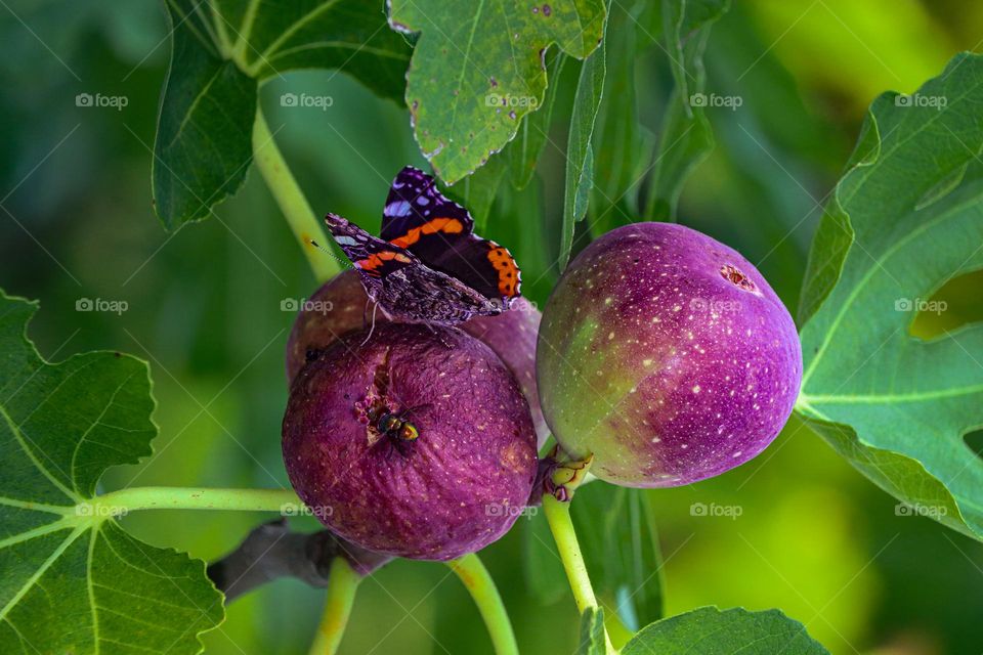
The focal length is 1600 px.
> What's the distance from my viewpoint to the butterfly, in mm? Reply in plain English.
The estimated depth of the butterfly from the camera is 288 millimetres.
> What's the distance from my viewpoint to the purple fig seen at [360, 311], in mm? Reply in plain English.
The estimated depth of the purple fig seen at [360, 311] from the camera is 302 millimetres.
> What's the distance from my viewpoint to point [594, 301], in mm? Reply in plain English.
The estimated depth of point [594, 301] from the camera is 286 millimetres.
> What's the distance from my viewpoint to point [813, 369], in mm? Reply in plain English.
The estimated depth of point [813, 369] from the camera is 369 millimetres.
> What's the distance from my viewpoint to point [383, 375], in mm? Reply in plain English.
The estimated depth of point [383, 375] from the camera is 280 millimetres.
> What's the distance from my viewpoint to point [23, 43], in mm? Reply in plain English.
The estimated depth of point [23, 43] from the camera is 385 millimetres.
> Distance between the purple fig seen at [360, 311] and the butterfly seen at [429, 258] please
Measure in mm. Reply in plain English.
distance from the purple fig seen at [360, 311] to the butterfly seen at [429, 258] is roughly 22 millimetres
